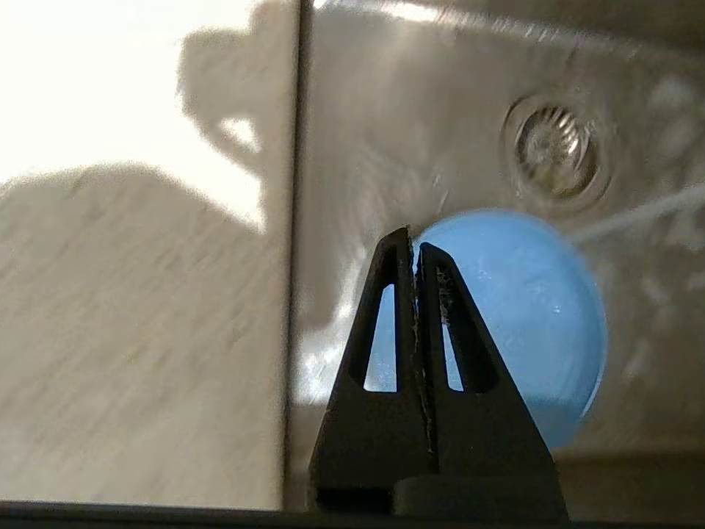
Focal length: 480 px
For pixel (678,65) versus pixel (246,457), the deeper object is pixel (678,65).
Seen from the camera, pixel (33,336) lies at a depth of 0.14 m.
The direct distance between pixel (678,65) and pixel (507,104) works out to 0.19 m.
